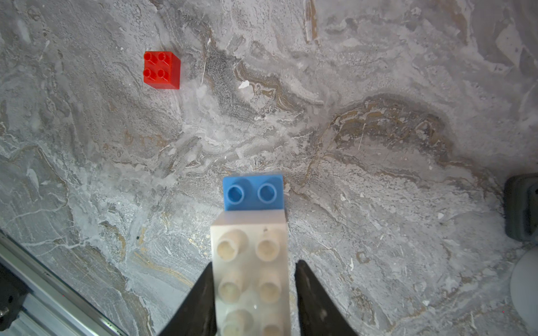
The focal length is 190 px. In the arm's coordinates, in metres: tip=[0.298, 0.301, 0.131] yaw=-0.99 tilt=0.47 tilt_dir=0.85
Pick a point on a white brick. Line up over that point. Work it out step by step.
White brick: pixel (252, 271)
Where the gripper would land: (259, 272)
Offset right in the picture ≈ 0.000 m
Offset up in the picture ≈ 0.011 m
Picture right, in the arm's axes = (cos(yaw), sin(yaw)) = (cos(-0.99), sin(-0.99)) = (0.549, -0.836)
Picture up, in the arm's axes = (-sin(yaw), cos(yaw)) = (0.836, 0.549)
Move = offset right × picture right + offset up × picture up = 0.000 × (0.549, -0.836) + 0.011 × (0.836, 0.549) = (0.009, 0.006) m
New position = tip + move = (0.298, 0.301) + (0.009, 0.006) = (0.307, 0.307) m
Length of the move = √(0.009² + 0.006²) = 0.011 m
Lined up before the move (within 0.02 m)? 0.011 < 0.02, so yes
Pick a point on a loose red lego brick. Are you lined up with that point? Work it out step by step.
Loose red lego brick: pixel (161, 70)
Where the gripper would land: (259, 272)
Offset right in the picture ≈ -0.118 m
Offset up in the picture ≈ 0.144 m
Picture right, in the arm's axes = (cos(yaw), sin(yaw)) = (cos(-0.99), sin(-0.99)) = (0.549, -0.836)
Picture up, in the arm's axes = (-sin(yaw), cos(yaw)) = (0.836, 0.549)
Move = offset right × picture right + offset up × picture up = -0.118 × (0.549, -0.836) + 0.144 × (0.836, 0.549) = (0.056, 0.178) m
New position = tip + move = (0.298, 0.301) + (0.056, 0.178) = (0.354, 0.479) m
Length of the move = √(0.056² + 0.178²) = 0.187 m
Lined up (within 0.02 m)? 0.187 ≥ 0.02, so no
